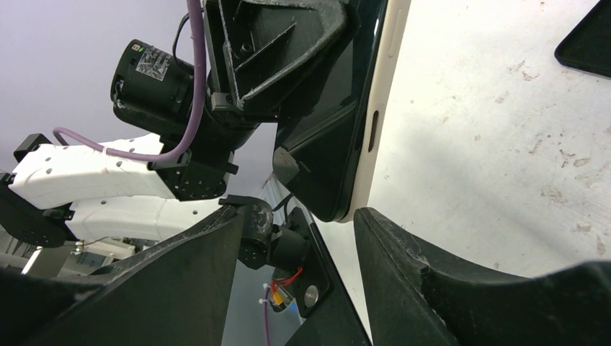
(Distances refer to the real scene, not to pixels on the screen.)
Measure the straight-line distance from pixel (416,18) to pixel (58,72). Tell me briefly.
Estimated: 0.639 m.
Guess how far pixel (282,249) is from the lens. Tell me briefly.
The depth is 0.468 m.
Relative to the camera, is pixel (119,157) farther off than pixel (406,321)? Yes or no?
yes
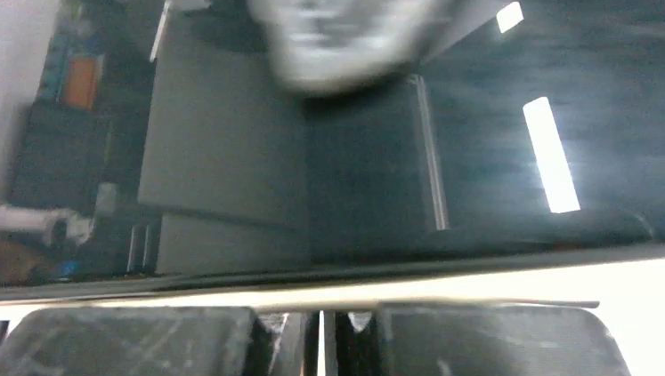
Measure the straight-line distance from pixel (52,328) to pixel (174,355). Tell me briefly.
Estimated: 0.011 m.
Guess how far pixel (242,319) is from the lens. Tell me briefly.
The depth is 0.039 m.
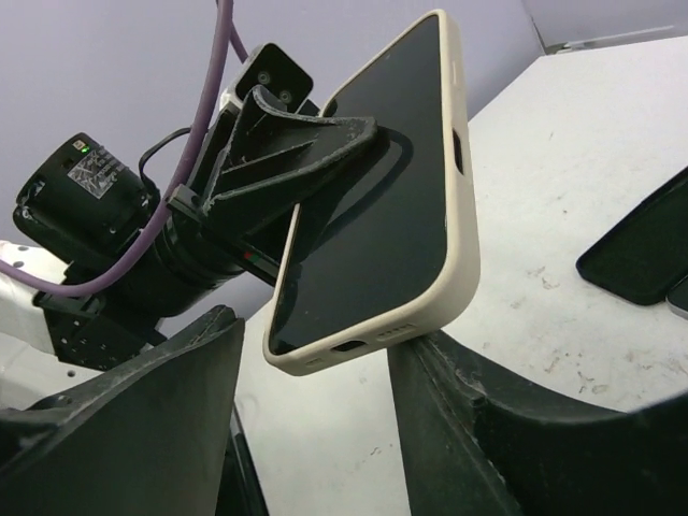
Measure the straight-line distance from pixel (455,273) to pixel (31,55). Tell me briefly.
Estimated: 0.654 m.
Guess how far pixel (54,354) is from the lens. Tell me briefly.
The depth is 0.318 m.
